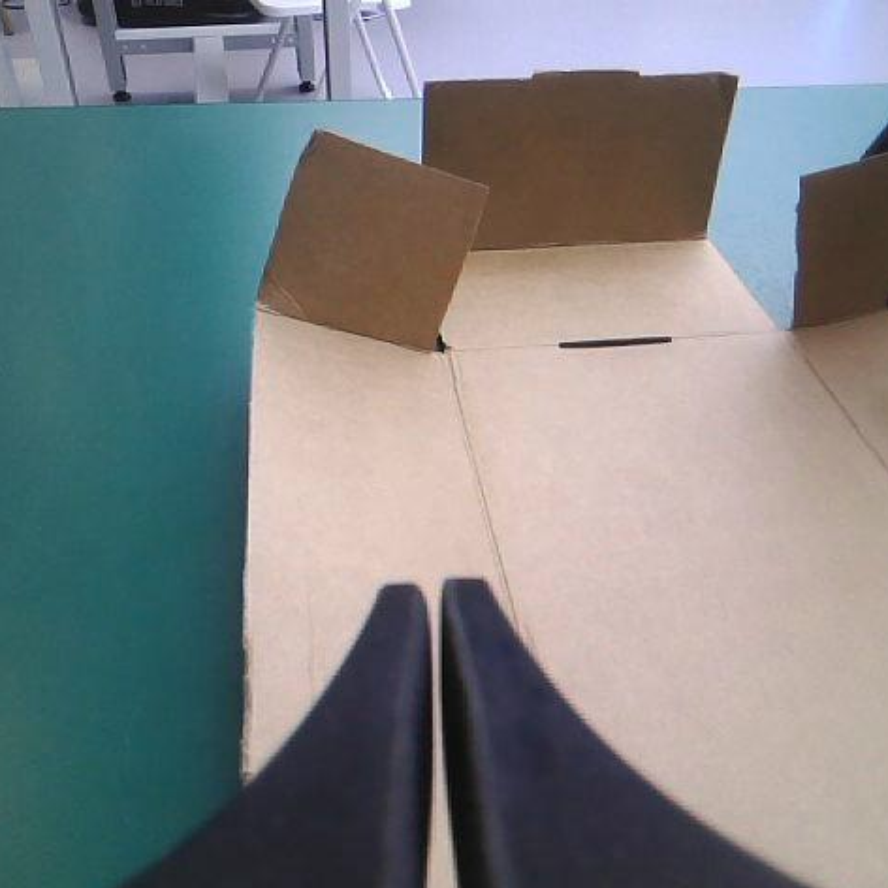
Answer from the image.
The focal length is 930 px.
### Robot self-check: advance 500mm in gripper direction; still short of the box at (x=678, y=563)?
no

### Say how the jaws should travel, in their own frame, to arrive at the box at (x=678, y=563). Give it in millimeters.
right 100mm, down 117mm, forward 220mm

